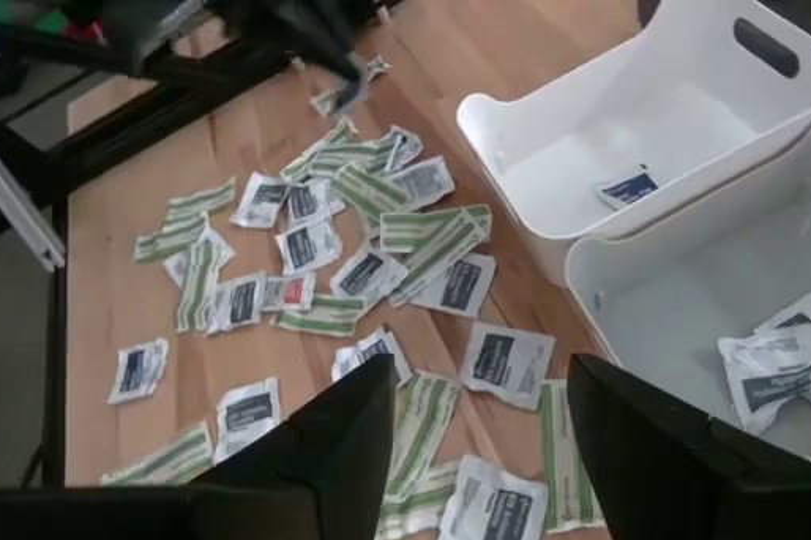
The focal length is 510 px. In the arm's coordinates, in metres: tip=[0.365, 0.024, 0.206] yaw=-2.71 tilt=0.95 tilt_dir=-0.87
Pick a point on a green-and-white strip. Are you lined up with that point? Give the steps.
Green-and-white strip: at (573, 504)
Spot straight below the gripper: (591, 503)
Error right in the picture ≈ -0.010 m
Error up in the picture ≈ 0.000 m
Picture right, in the arm's axes = (cos(yaw), sin(yaw)) = (cos(-2.71), sin(-2.71)) = (-0.908, -0.418)
Picture up, in the arm's axes = (-sin(yaw), cos(yaw)) = (0.418, -0.908)
Move = error right × picture right + error up × picture up = -0.010 × (-0.908, -0.418) + 0.000 × (0.418, -0.908) = (0.009, 0.004) m
New position = tip + move = (0.365, 0.024) + (0.009, 0.004) = (0.374, 0.028) m
Length of the move = √(0.009² + 0.004²) = 0.010 m
Lined up (within 0.02 m)? 0.010 < 0.02, so yes
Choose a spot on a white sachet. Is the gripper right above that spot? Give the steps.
White sachet: at (496, 510)
Spot straight below the gripper: (591, 503)
Error right in the picture ≈ -0.053 m
Error up in the picture ≈ -0.002 m
Picture right, in the arm's axes = (cos(yaw), sin(yaw)) = (cos(-2.71), sin(-2.71)) = (-0.908, -0.418)
Picture up, in the arm's axes = (-sin(yaw), cos(yaw)) = (0.418, -0.908)
Move = error right × picture right + error up × picture up = -0.053 × (-0.908, -0.418) + (-0.002) × (0.418, -0.908) = (0.047, 0.024) m
New position = tip + move = (0.365, 0.024) + (0.047, 0.024) = (0.412, 0.048) m
Length of the move = √(0.047² + 0.024²) = 0.053 m
Lined up (within 0.02 m)? 0.053 ≥ 0.02, so no
